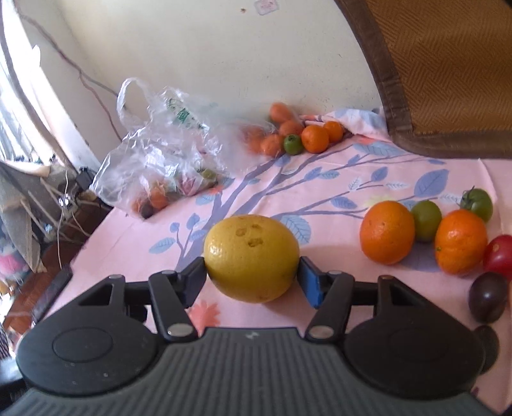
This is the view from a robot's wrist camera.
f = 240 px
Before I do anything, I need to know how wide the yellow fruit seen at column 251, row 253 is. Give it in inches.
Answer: The yellow fruit seen at column 251, row 253: about 2.1 inches.
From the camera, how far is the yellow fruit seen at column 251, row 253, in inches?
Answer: About 4.7 inches.
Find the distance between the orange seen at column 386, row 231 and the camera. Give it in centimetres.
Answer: It's roughly 12.6 centimetres from the lens.
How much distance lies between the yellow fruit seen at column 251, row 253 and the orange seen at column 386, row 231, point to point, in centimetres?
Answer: Approximately 8.2 centimetres.
